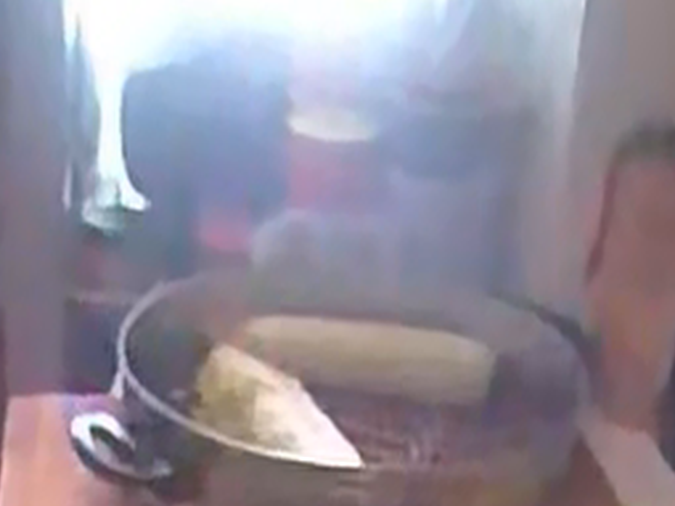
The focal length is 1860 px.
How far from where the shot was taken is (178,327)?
1.343 metres

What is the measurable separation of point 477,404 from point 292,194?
0.661ft

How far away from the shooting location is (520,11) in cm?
98.4

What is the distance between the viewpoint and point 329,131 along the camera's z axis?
1.220 meters

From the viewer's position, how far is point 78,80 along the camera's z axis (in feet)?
4.396

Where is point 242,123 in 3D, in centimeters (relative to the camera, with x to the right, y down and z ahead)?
(-6.6, -8.9, 128.7)

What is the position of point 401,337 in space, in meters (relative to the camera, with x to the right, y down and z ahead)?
(0.045, 0.060, 1.312)

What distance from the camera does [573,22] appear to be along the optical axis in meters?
1.012

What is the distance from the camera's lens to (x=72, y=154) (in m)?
1.369

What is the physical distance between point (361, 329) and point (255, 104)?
0.556ft

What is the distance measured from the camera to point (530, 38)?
3.362ft

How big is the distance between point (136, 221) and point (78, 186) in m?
0.050

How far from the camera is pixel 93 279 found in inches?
56.66

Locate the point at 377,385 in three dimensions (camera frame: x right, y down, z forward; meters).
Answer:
(0.029, 0.096, 1.343)

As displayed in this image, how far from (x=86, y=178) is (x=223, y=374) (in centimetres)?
27.1

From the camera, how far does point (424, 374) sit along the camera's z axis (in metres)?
1.315

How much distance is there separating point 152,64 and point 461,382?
321 mm
